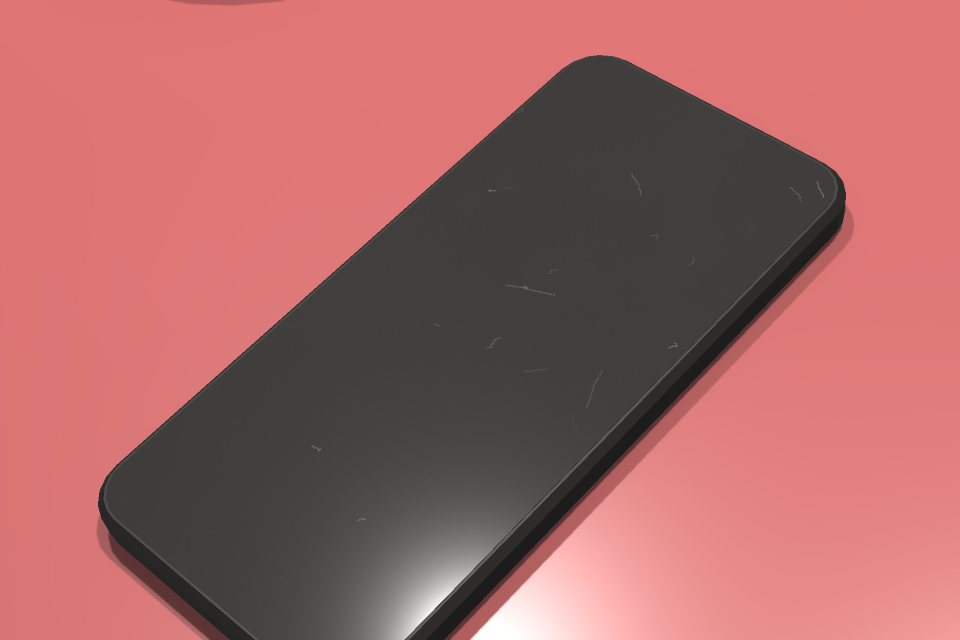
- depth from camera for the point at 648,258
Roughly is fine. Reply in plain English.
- The image puts the point at 648,258 at a depth of 13 inches.
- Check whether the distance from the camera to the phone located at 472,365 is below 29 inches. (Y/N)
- Y
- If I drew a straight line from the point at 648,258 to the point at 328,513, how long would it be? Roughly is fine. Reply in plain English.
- In the real scene, the point at 648,258 and the point at 328,513 are separated by 3 inches, point to point.
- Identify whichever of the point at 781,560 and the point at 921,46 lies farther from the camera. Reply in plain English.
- Between the point at 781,560 and the point at 921,46, the greater distance from the camera belongs to the point at 921,46.
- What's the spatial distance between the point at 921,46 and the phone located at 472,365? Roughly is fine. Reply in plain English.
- The point at 921,46 and the phone located at 472,365 are 5 inches apart.
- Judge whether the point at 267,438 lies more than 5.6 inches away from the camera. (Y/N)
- Y
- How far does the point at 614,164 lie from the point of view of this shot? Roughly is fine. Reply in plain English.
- From the lens, the point at 614,164 is about 14 inches away.
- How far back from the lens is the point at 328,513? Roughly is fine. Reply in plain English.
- Seen from the camera, the point at 328,513 lies at a depth of 12 inches.
